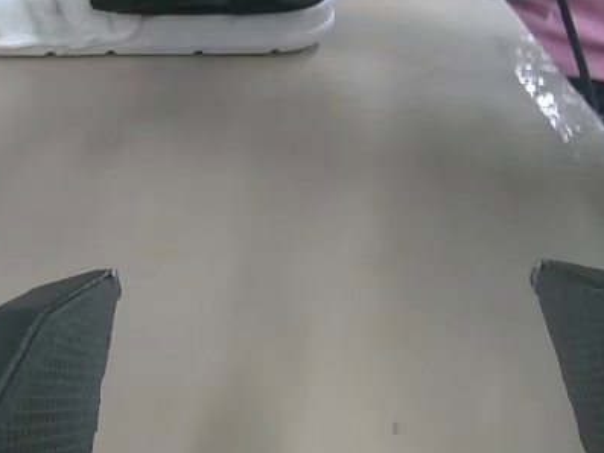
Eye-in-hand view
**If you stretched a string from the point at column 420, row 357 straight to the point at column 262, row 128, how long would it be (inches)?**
About 5.7 inches apart.

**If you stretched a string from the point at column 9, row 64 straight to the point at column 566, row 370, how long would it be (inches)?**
About 12.7 inches apart.

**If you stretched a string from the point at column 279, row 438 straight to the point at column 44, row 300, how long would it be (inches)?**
About 4.0 inches apart.

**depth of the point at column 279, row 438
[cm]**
Around 16.1 centimeters.

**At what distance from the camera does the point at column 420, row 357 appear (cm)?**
Roughly 18.4 centimeters.

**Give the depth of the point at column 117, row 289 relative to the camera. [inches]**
Approximately 4.4 inches.

